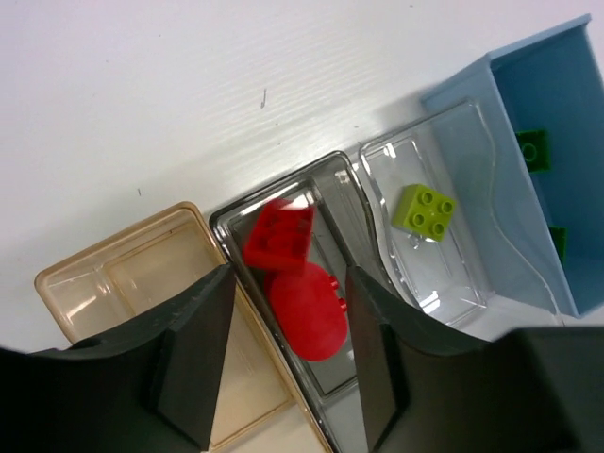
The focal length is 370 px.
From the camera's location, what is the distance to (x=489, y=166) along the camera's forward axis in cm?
23.3

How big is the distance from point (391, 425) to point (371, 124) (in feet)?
0.745

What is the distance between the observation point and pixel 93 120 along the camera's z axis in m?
0.227

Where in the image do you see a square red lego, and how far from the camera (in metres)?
[280, 233], 0.200 metres

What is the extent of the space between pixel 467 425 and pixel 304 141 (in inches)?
8.97

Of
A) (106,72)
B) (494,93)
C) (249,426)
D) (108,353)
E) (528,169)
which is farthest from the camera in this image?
(528,169)

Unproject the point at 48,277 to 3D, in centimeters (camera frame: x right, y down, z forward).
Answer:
(-15.5, 3.1, 22.0)

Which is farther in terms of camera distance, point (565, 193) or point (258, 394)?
point (565, 193)

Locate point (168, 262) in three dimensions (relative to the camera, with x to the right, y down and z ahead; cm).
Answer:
(-8.9, 2.3, 23.8)

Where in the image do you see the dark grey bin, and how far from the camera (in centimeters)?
[330, 212], 26.1 centimeters

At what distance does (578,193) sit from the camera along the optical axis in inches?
10.44

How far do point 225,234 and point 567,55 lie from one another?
0.786 feet

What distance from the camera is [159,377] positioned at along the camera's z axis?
0.237 feet

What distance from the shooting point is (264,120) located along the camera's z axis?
250mm

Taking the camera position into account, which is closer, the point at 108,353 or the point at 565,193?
the point at 108,353

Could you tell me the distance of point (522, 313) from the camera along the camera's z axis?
0.974 feet

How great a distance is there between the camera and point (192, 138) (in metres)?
0.240

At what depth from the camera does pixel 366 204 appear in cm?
20.0

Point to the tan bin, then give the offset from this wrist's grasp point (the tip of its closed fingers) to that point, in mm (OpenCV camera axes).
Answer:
[114,284], offset (-114, 18, 82)

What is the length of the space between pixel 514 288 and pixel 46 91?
334mm
